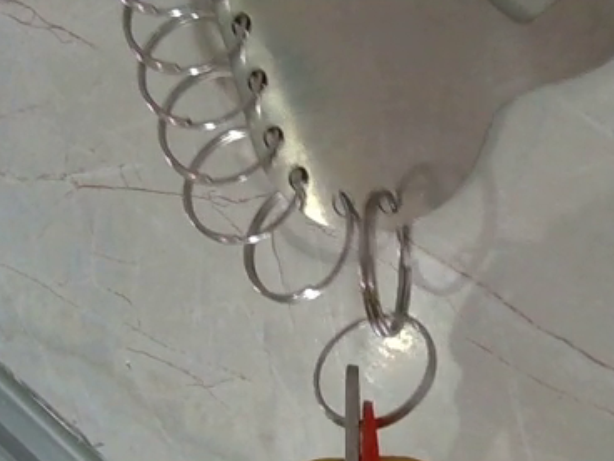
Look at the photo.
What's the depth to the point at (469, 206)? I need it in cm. 10.3 cm
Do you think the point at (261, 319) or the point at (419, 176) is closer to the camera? the point at (419, 176)
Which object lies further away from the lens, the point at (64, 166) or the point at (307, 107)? the point at (64, 166)
